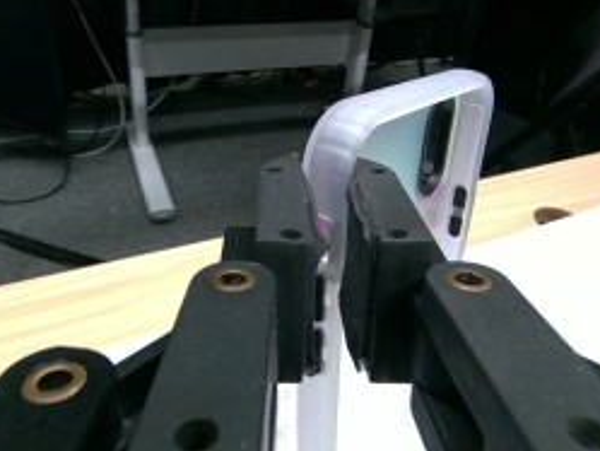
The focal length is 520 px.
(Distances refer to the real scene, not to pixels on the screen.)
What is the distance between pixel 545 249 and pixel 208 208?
117.4 centimetres

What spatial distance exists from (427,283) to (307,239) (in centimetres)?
2.0

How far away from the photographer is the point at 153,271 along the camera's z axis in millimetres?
389

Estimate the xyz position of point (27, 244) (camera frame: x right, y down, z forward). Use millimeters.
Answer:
(-685, 48, 1298)

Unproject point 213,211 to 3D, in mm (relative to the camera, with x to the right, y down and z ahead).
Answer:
(-250, -43, 1501)

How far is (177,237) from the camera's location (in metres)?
1.398

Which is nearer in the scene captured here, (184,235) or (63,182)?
(184,235)

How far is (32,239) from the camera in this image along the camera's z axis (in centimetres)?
130.8

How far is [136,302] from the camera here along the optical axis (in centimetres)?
36.4

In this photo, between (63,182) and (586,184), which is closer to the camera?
(586,184)

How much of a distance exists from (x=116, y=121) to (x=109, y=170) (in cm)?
31.8

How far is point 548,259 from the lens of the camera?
42.0 centimetres

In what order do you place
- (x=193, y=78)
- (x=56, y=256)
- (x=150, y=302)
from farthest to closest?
(x=193, y=78)
(x=56, y=256)
(x=150, y=302)

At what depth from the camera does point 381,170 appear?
11.0 centimetres

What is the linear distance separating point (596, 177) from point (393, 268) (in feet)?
1.910

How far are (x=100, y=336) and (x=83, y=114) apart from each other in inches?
67.94

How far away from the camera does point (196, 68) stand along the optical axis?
5.363 feet

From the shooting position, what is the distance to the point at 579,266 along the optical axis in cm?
41.7

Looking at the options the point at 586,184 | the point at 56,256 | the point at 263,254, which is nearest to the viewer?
the point at 263,254

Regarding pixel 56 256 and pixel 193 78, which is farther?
pixel 193 78

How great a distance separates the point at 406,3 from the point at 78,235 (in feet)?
4.620

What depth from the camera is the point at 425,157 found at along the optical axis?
0.609ft

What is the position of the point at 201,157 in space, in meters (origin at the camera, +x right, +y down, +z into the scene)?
(-0.327, -0.224, 1.715)
